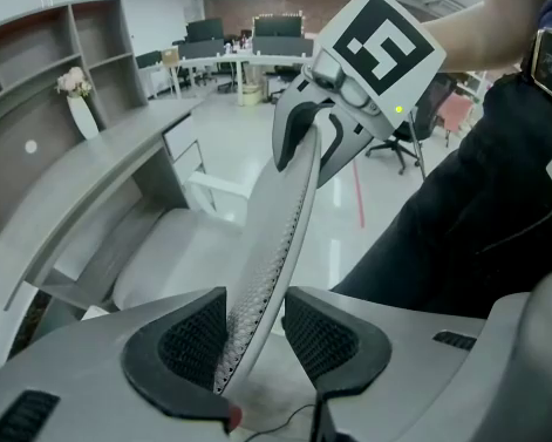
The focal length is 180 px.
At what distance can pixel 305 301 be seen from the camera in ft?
0.321

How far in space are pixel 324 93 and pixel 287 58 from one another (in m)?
2.519

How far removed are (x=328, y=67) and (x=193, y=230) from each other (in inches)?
25.01

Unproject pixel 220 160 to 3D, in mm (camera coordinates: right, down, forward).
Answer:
(-523, -585, 1577)

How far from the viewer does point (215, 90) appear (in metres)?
2.953

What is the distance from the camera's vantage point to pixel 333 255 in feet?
3.475

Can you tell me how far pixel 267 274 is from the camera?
0.382ft

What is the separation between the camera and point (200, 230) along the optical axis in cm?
62.2

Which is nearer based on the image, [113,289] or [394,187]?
[113,289]

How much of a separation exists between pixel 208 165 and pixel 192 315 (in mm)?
1656

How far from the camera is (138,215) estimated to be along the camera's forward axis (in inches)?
29.31

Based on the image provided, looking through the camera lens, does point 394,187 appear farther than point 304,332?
Yes

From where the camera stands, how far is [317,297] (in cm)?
10.1

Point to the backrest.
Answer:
(283, 218)

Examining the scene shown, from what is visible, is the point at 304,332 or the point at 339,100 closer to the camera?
the point at 304,332

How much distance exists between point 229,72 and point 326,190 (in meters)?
3.269

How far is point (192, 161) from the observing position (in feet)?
2.531

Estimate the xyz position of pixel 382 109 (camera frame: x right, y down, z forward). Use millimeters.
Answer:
(82, -79, 108)
